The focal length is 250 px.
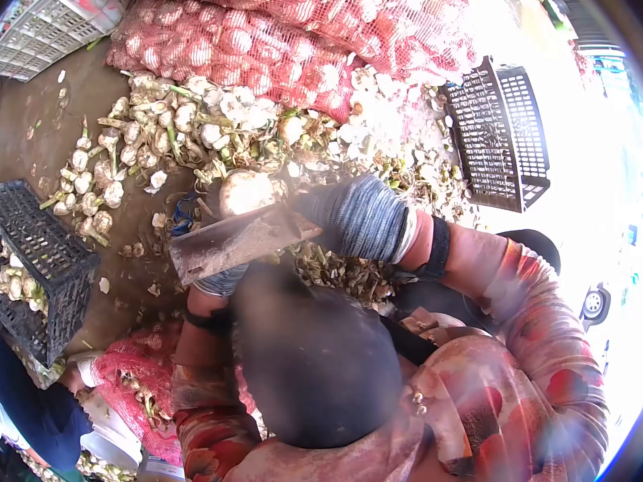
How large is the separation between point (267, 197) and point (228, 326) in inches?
6.47

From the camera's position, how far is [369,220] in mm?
244

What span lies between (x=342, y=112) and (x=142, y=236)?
0.530 meters

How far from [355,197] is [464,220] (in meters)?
0.625

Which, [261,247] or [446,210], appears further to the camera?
[446,210]

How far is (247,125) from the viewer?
404 millimetres

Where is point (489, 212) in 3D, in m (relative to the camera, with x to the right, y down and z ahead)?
(0.652, -0.112, 0.791)

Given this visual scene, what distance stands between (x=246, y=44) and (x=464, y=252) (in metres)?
0.432

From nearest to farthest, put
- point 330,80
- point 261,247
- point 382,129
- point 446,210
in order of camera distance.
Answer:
point 261,247
point 330,80
point 382,129
point 446,210

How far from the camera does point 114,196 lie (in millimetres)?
385

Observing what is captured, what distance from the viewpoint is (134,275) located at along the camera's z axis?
472 millimetres

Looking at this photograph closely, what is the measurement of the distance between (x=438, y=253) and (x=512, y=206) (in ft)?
1.671

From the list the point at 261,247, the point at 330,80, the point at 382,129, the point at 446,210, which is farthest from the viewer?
the point at 446,210

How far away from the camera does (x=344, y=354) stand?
150mm

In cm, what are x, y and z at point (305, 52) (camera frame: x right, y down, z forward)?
(-1.9, -32.6, 33.6)

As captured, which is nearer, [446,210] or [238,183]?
[238,183]

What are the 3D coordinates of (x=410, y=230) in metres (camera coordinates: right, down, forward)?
(0.093, -0.011, 0.247)

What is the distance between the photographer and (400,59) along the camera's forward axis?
30.9cm

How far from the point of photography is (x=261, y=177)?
267 mm

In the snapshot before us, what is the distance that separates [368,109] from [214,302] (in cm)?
47.6

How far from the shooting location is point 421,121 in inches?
23.49

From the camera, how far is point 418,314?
1.152 feet
